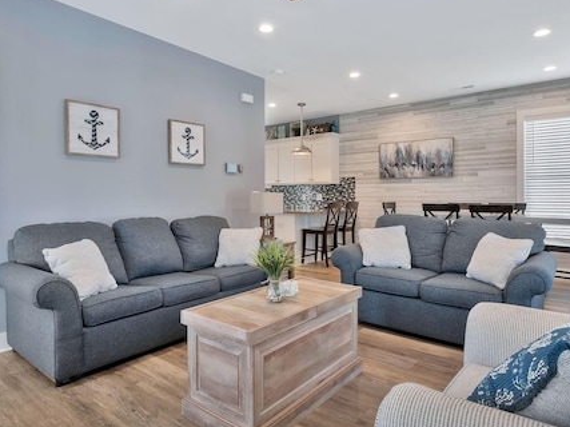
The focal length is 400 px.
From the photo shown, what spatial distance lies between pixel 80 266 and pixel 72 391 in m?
0.80

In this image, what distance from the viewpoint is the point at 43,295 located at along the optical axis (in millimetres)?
2209

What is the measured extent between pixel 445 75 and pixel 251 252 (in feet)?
11.3

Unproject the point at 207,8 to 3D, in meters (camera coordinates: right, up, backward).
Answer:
(-0.65, 1.70, -3.32)

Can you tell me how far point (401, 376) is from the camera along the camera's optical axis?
246cm

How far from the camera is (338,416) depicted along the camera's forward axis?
6.60ft

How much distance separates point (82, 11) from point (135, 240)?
1.99m

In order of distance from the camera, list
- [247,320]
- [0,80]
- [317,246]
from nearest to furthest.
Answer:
[247,320] < [0,80] < [317,246]

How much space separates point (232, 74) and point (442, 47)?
2334mm

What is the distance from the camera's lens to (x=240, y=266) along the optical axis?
3767 mm

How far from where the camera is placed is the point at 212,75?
453 cm

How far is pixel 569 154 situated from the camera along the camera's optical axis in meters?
5.31

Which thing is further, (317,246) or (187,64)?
(317,246)

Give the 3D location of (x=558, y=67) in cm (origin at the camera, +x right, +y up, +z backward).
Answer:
(326, 174, -487)

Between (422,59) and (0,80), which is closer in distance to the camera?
(0,80)

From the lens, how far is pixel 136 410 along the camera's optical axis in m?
2.05

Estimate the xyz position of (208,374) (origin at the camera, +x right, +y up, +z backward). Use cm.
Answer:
(-38, -79, -192)

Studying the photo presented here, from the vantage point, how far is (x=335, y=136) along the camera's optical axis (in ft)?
24.3

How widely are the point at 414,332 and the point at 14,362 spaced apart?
2937mm

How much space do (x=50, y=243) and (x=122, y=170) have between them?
1.06m

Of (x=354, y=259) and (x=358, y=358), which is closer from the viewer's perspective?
(x=358, y=358)

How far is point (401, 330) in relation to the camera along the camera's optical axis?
3.26m

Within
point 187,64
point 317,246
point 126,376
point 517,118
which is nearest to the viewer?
point 126,376
